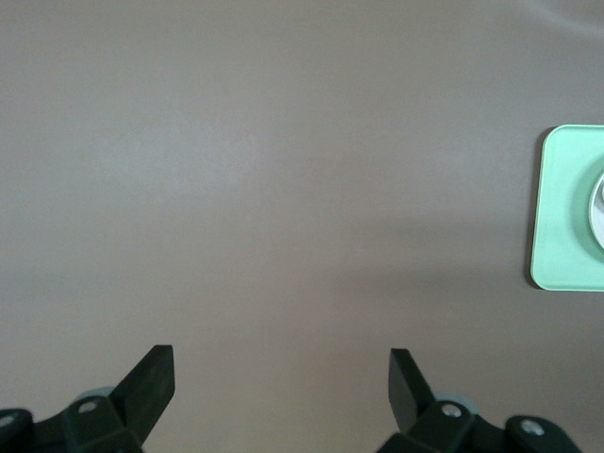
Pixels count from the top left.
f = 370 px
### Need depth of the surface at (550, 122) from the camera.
It's 57.8cm away.

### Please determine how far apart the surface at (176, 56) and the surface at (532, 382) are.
About 79.6cm.

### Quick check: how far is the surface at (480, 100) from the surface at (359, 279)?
That's roughly 34.5cm.

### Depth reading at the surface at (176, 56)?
56.5cm or so.

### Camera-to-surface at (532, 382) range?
Close to 62.1cm.

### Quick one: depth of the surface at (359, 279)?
Its depth is about 60.2cm.

